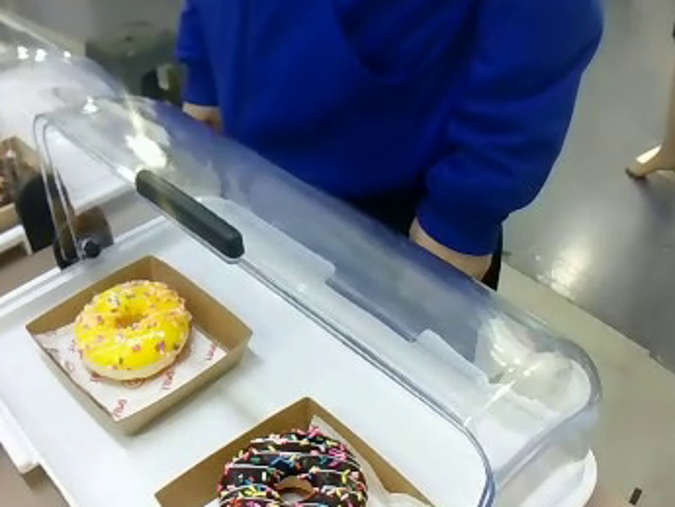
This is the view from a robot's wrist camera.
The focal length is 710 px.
the yellow donut range from camera: 552 mm
the yellow donut real width: 91 mm
